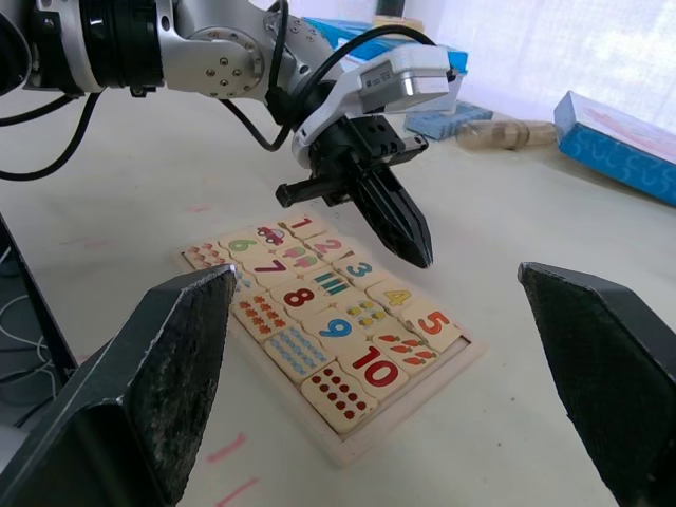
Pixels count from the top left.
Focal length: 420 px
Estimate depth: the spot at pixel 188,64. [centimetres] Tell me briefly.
26.2 cm from the camera.
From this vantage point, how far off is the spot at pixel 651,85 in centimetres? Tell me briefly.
69.5 cm from the camera.
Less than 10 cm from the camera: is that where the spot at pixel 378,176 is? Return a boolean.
False
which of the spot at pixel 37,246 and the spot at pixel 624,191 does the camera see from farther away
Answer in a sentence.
The more distant is the spot at pixel 624,191.
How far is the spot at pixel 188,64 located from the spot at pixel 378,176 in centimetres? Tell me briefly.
14.1 cm or so.
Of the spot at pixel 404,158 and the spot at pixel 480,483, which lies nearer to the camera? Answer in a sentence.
That would be the spot at pixel 480,483.
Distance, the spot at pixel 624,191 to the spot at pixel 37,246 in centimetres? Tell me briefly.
About 63.3 cm apart.
